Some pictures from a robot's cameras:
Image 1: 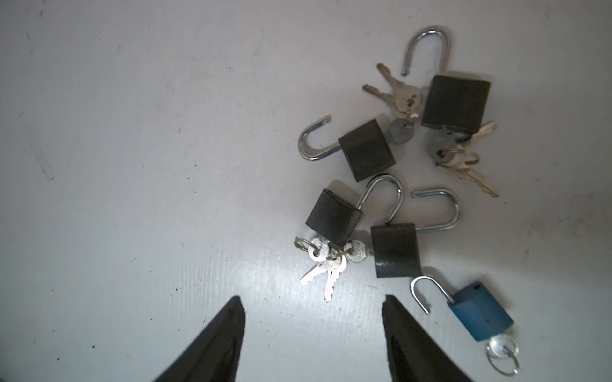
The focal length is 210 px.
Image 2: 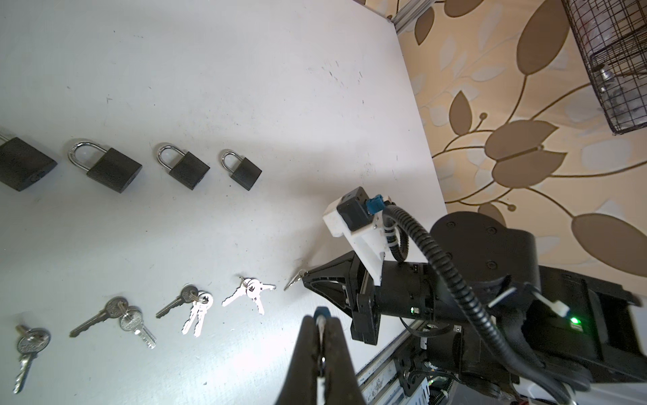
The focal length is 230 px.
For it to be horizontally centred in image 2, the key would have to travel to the right.
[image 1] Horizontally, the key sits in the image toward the right.
